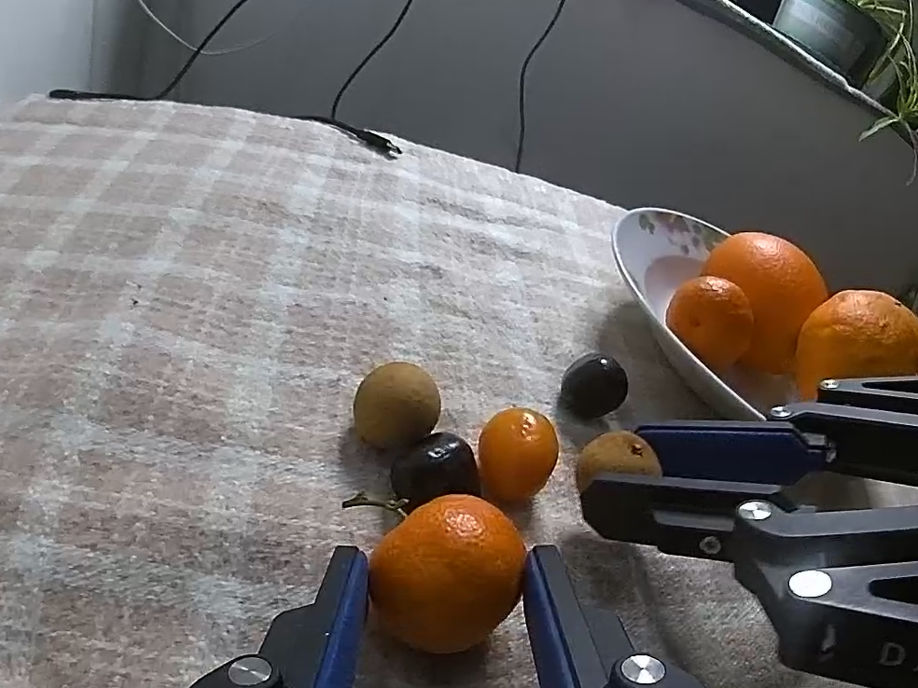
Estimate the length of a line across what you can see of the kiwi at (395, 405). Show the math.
Real span ≈ 2.5 cm
Edge pixels: (354, 405), (440, 405)
Span in pixels = 440 − 354 = 86 px
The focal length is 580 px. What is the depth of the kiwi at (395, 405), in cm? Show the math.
Depth = focal length × real span / span in pixels = 580 × 2.5 / 86 = 16.9 cm
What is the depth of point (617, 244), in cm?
23.9
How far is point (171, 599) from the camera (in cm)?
11.7
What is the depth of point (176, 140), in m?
0.250
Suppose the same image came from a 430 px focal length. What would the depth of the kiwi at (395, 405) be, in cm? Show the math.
Depth = focal length × real span / span in pixels = 430 × 2.5 / 86 = 12.5 cm
